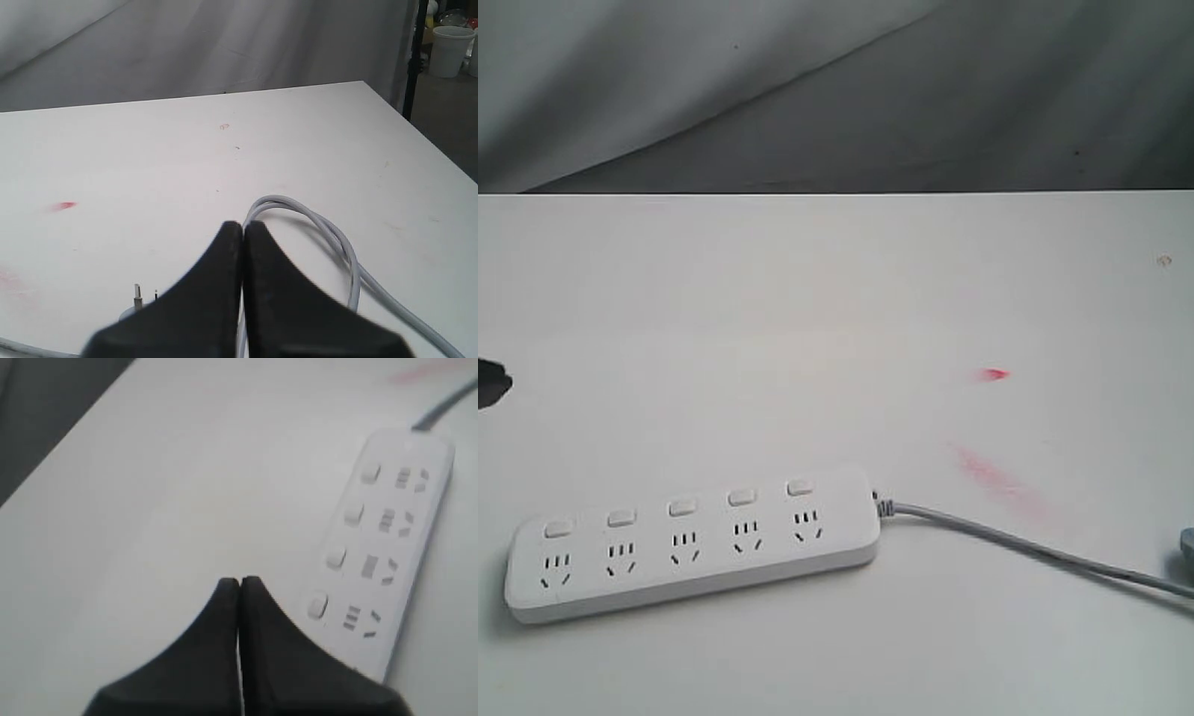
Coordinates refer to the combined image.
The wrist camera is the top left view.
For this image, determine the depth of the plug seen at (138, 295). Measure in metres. 0.277 metres
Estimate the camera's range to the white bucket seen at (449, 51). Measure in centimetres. 240.1 centimetres
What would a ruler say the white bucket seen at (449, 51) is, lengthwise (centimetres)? 34.8 centimetres
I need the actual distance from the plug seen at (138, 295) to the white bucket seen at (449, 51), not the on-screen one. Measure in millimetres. 2694 millimetres
